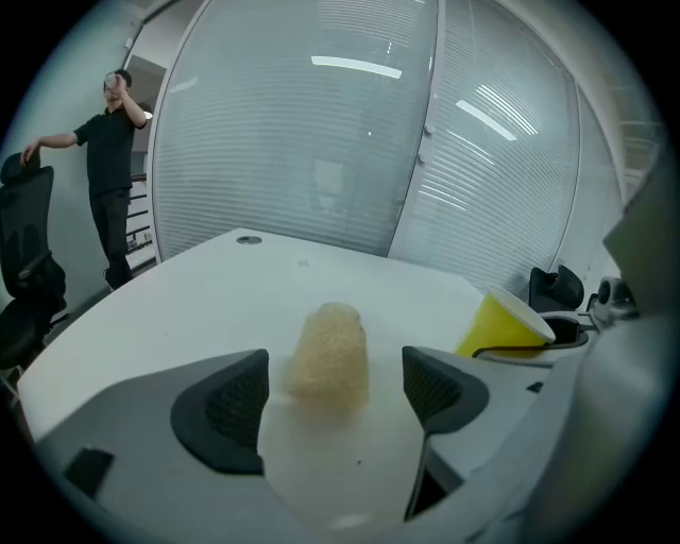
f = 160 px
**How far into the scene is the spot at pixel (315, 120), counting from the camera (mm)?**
It's about 369 millimetres away.

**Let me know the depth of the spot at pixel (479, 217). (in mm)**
It's 461 millimetres away.

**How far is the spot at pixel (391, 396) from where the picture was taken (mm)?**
Its depth is about 122 millimetres.

